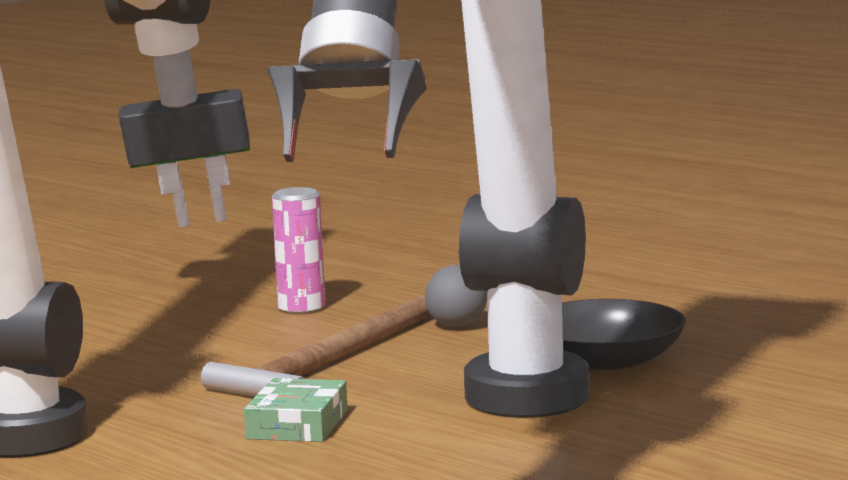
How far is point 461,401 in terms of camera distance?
1.933 m

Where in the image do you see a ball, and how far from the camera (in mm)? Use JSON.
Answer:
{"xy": [453, 299], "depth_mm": 2143}

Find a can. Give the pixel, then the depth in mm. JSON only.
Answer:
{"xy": [298, 250], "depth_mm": 2235}

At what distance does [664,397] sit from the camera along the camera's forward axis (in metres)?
1.922

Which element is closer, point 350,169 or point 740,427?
point 740,427

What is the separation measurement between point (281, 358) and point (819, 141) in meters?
1.362

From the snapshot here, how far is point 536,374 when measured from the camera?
74.41 inches

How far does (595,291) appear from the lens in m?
2.305

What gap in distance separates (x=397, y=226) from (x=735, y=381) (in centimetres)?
78.7

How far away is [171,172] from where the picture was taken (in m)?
2.288

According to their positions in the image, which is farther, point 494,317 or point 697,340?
point 697,340

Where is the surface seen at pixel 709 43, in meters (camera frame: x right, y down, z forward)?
(0.583, -0.401, 4.168)

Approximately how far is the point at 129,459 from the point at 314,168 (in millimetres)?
1286

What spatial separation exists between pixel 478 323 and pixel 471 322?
2.9cm

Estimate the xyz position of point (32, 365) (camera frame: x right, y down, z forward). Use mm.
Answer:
(-348, 112, 1814)

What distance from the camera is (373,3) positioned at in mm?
1463

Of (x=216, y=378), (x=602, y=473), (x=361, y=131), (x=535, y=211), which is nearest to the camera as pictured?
(x=602, y=473)

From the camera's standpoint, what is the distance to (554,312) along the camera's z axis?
1.890 m

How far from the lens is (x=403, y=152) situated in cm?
314.9
